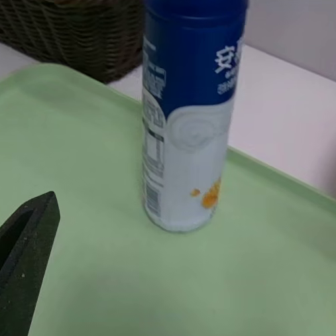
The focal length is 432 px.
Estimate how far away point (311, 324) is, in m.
0.257
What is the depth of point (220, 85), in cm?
20.5
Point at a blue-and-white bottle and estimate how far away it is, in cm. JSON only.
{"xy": [189, 108], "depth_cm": 21.1}
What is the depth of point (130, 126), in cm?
36.1
